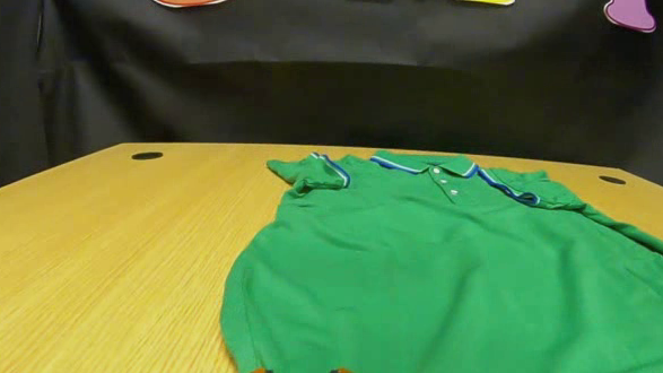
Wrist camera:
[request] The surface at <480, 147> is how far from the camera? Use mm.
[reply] 670 mm
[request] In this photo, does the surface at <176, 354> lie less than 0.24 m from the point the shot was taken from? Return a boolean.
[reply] true
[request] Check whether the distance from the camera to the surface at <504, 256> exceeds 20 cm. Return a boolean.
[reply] true
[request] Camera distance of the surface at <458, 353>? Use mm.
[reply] 155 mm
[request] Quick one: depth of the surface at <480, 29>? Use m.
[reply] 0.60 m
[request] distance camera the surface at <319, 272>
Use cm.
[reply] 23 cm
